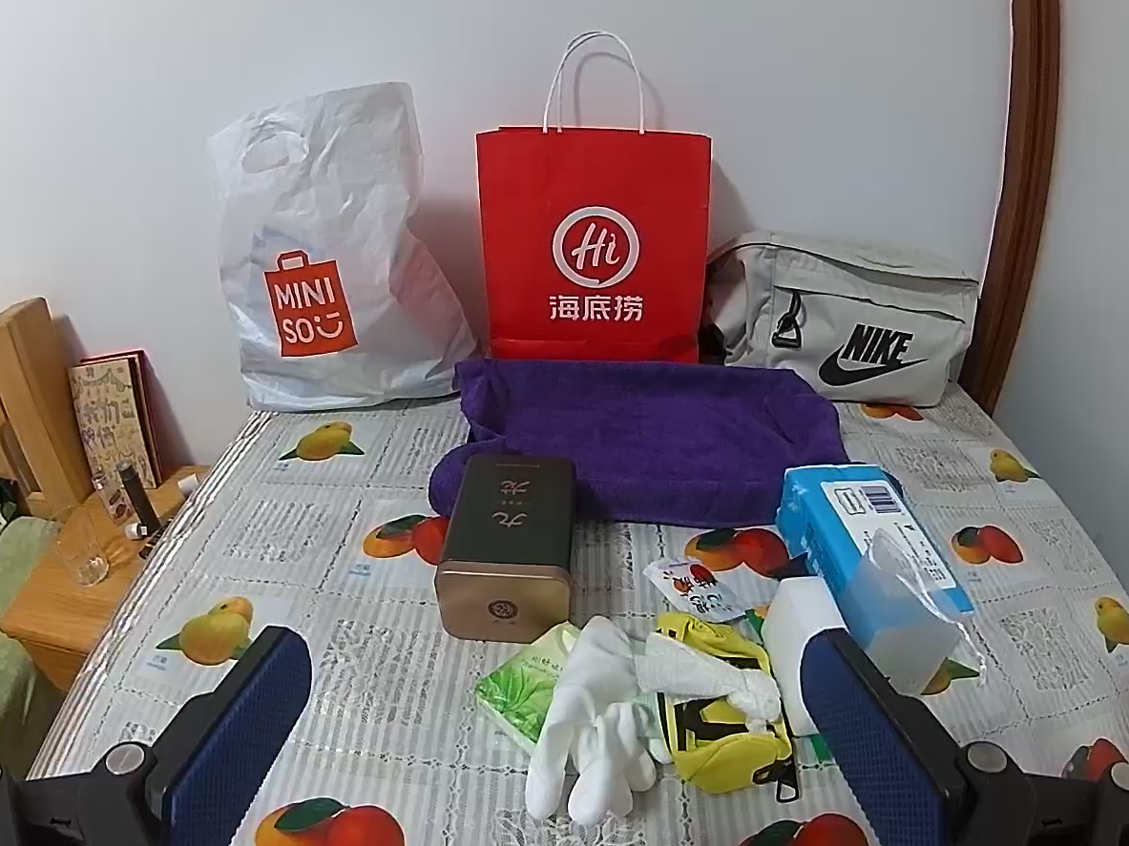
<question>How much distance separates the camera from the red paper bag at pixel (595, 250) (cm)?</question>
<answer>About 55.5 cm.</answer>
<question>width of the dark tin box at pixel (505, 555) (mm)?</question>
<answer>About 77 mm.</answer>
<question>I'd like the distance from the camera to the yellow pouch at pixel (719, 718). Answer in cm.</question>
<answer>About 28.9 cm.</answer>
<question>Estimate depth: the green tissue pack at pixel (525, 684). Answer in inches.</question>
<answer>About 12.0 in.</answer>
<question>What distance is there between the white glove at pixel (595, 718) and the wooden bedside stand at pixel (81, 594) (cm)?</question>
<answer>About 72.0 cm.</answer>
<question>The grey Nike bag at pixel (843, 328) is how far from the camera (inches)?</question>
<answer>About 22.6 in.</answer>
